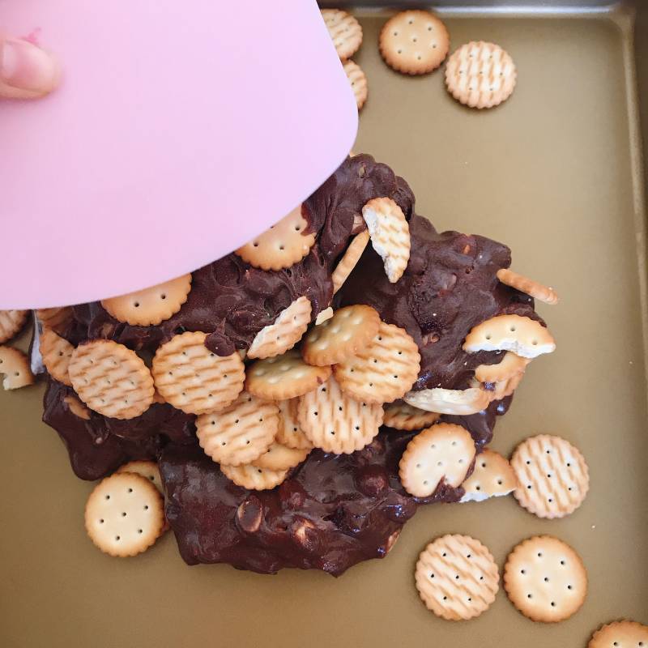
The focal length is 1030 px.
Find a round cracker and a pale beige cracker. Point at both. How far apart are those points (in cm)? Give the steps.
Round cracker: pixel (197, 374), depth ~ 49.5 cm
Pale beige cracker: pixel (510, 336), depth ~ 53.2 cm
Difference across the image ~ 15.9 cm
Depth difference = 53.2 - 49.5 = 3.7 cm
Total distance = sqrt(difference across the image**2 + depth difference**2) = sqrt(15.9**2 + 3.7**2) = 16.3 cm
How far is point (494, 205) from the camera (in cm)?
63.6
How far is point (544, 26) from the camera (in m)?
0.663
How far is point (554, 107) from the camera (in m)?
0.653
